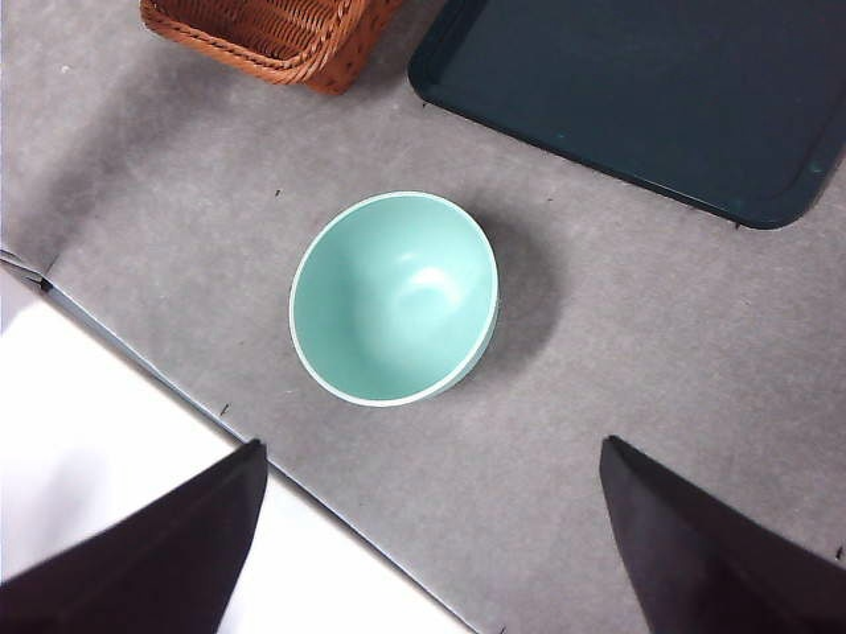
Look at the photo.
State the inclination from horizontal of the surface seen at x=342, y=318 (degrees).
56 deg
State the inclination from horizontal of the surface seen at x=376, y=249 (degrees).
62 deg
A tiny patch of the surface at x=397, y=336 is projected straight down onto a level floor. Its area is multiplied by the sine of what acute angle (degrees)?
86 deg
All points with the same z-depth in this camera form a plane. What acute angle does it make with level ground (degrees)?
26 deg
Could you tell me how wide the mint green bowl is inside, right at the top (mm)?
114 millimetres
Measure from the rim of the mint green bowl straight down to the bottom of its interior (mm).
53 millimetres
